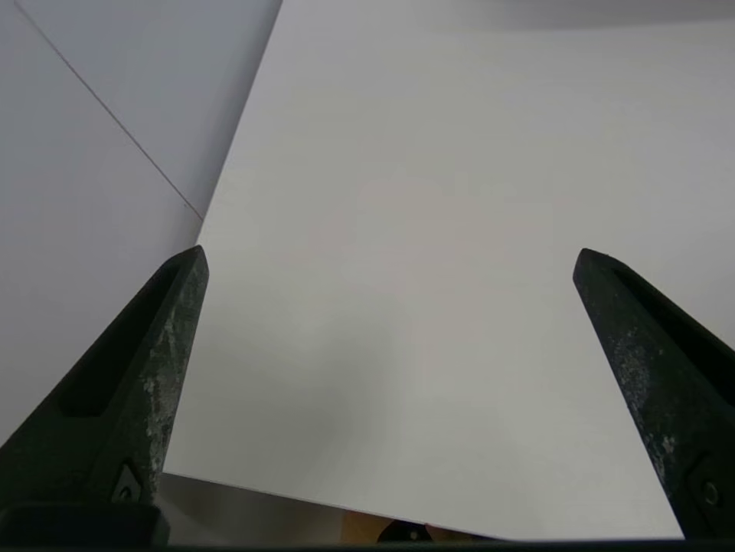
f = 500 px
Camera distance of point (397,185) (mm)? 381
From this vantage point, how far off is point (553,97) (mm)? 390
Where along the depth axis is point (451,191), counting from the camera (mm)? 369
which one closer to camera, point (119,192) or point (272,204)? point (119,192)
